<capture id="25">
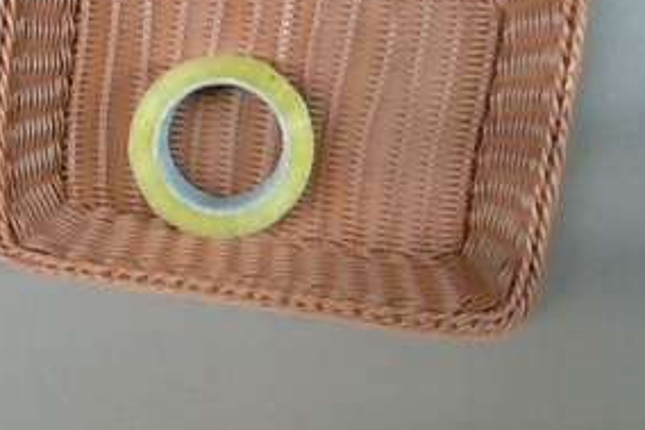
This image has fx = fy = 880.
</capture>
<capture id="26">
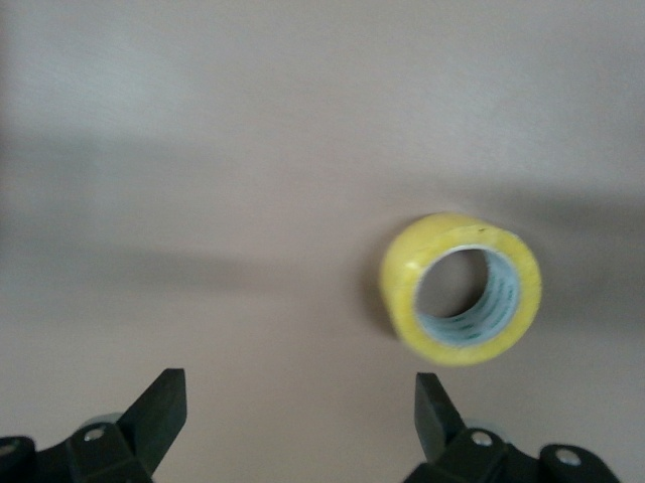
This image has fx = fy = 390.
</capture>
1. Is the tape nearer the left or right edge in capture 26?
right
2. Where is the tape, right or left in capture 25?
left
